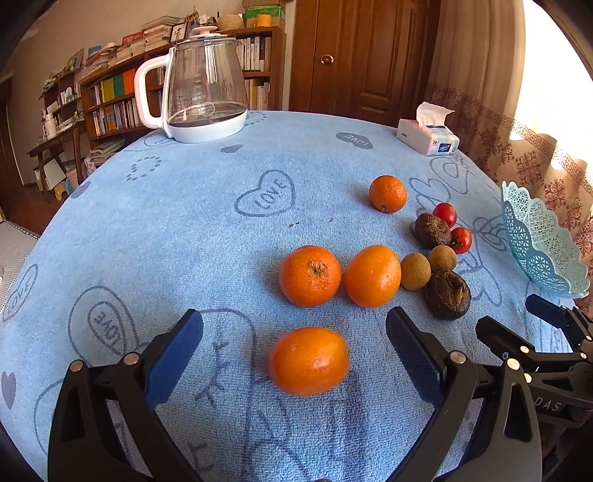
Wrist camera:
> Which way must the camera pan, right or left, for the smaller orange located at <388, 194> to arrive at the middle of the frame?
right
> Which way would a fan aimed from the smooth orange located at <310, 275> at the dark brown fruit located at <447, 290> push the air, right or left as seen by the camera?
right
> If the camera may only move in a straight line, which of the dark brown fruit located at <447, 290> or the small orange located at <310, 360> is the longer trip to bump?
the dark brown fruit
> If the dark brown fruit located at <447, 290> should be pushed toward the small orange located at <310, 360>, do the fingers go on its right or left side in the camera image?
right
> If depth is the z coordinate along the optical axis, pointing away from the lens, is the depth of the small orange located at <310, 360> higher than that of the dark brown fruit located at <447, 290>?
no
